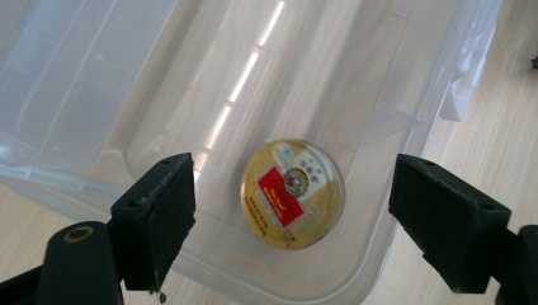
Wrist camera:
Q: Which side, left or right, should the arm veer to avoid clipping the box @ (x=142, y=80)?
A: Right
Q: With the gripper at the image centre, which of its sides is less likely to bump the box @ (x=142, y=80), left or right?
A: Right
